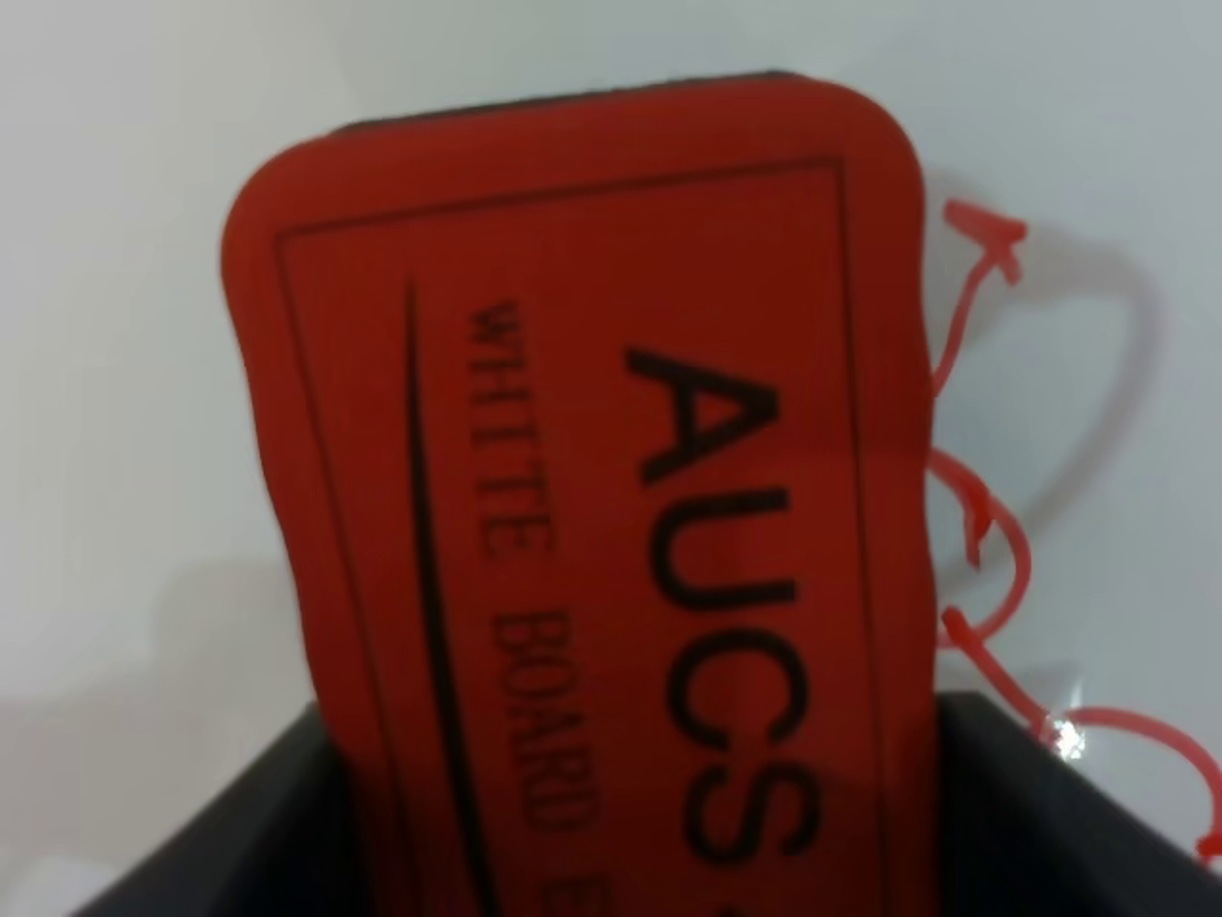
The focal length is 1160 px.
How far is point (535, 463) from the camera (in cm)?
9.8
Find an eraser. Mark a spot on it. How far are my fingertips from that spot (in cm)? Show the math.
Where the fingertips would meet: pixel (639, 750), depth: about 12.0 cm
Eraser: pixel (592, 516), depth: about 9.9 cm
Ahead = object depth - fingertip depth = 9.9 - 12.0 = -2.1 cm
Right of the fingertips: about -0.4 cm
Down from the fingertips: about -2.5 cm
Straight-line distance = sqrt(ahead^2 + right^2 + down^2) = sqrt((-2.1)^2 + (-0.4)^2 + (-2.5)^2) = 3.3 cm
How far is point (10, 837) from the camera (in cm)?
19.9
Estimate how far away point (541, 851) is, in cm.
10.7
